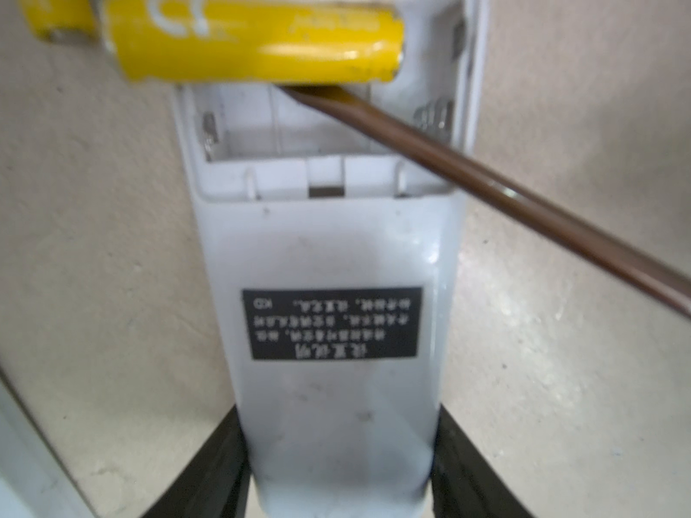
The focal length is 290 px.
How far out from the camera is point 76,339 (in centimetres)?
7.3

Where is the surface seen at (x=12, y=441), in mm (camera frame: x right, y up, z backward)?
(-101, -52, -87)

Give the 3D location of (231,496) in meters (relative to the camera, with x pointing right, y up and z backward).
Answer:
(-0.030, -0.057, -0.077)

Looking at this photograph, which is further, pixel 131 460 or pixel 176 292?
pixel 131 460

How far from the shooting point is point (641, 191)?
0.203ft

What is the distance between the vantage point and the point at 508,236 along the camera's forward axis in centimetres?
6.5

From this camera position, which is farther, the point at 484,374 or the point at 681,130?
the point at 484,374

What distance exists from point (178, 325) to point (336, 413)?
0.044 metres

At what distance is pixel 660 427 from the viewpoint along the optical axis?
0.300 feet

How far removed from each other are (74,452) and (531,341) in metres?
0.138

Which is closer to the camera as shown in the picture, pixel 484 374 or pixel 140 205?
pixel 140 205

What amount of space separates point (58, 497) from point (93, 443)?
3.3 centimetres

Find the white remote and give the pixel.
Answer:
(334, 251)

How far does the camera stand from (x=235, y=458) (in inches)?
2.98

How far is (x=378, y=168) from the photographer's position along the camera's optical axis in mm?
54

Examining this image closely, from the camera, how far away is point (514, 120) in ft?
0.185

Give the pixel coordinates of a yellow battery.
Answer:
(254, 40)

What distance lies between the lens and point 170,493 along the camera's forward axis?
6.2 cm
